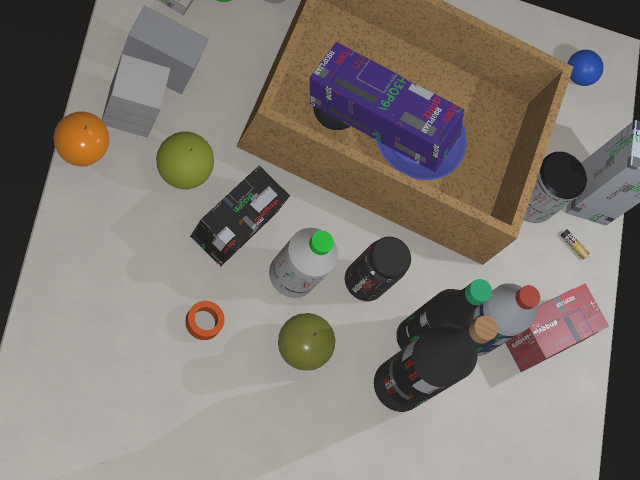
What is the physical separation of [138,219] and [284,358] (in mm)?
277

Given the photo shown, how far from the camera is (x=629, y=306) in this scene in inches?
118.41

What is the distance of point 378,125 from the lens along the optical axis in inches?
73.59

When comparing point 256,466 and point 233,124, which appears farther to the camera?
point 233,124

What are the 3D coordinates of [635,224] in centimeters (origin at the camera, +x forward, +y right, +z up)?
(308.2, 71.2, 3.5)

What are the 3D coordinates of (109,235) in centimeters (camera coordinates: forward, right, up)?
(184.8, -28.5, 0.6)

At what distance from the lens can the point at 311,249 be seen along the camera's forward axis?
1784 mm

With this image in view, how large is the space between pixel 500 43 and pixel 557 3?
50.29 inches

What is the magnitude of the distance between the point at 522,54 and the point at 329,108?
0.32 m

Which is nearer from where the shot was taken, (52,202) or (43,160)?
(52,202)

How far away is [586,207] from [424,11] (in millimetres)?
379

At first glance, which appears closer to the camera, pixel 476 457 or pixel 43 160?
pixel 476 457

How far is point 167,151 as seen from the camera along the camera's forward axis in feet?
6.06

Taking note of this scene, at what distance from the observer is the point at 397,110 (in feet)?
6.06

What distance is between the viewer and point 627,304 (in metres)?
3.01

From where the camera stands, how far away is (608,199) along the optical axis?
2005mm

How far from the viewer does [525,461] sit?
192.1 centimetres
